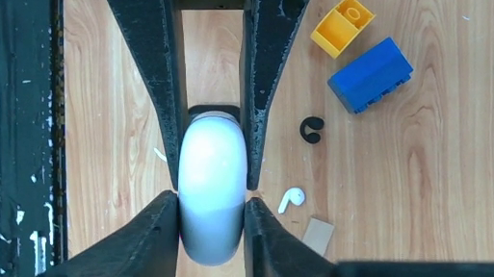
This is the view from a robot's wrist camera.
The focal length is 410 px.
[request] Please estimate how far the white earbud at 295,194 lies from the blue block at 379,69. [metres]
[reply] I'd say 0.14 metres.
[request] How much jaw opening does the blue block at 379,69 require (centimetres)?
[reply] Maybe 4 centimetres.
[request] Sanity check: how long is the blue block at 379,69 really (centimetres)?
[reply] Roughly 7 centimetres.
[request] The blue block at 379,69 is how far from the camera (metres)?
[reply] Roughly 0.38 metres from the viewpoint.
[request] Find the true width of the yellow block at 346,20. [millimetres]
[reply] Somewhere near 32 millimetres.
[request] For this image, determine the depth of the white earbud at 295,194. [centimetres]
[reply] Approximately 41 centimetres.
